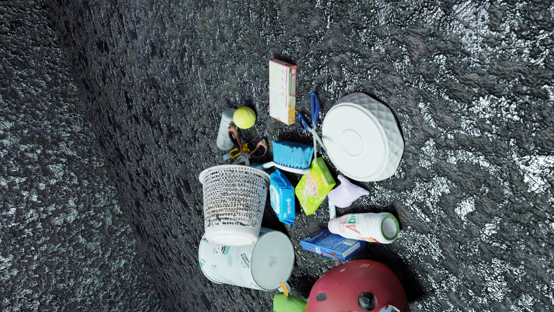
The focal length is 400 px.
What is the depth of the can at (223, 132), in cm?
126.8
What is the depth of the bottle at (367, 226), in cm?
95.0
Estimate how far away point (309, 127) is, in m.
0.94
